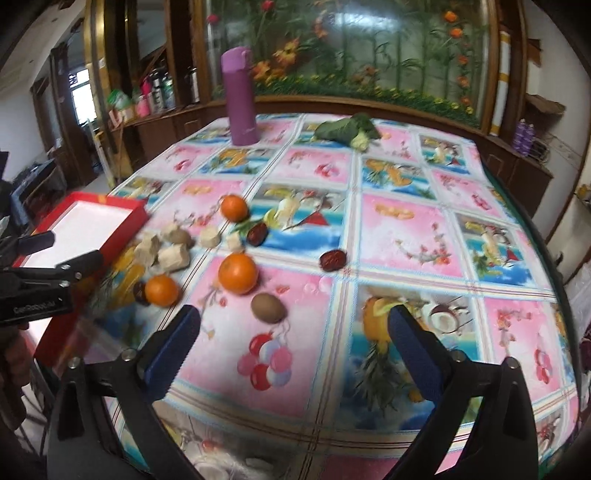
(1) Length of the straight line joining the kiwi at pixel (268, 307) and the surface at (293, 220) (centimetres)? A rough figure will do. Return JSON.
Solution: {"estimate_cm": 13}
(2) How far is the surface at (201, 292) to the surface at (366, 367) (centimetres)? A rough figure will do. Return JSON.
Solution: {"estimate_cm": 15}
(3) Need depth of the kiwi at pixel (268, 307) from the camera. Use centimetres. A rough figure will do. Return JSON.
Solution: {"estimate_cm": 17}
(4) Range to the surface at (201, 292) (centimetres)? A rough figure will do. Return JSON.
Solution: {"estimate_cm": 19}
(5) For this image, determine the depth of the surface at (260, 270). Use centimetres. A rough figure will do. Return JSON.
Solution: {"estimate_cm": 21}
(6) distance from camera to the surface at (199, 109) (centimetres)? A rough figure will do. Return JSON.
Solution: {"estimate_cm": 124}
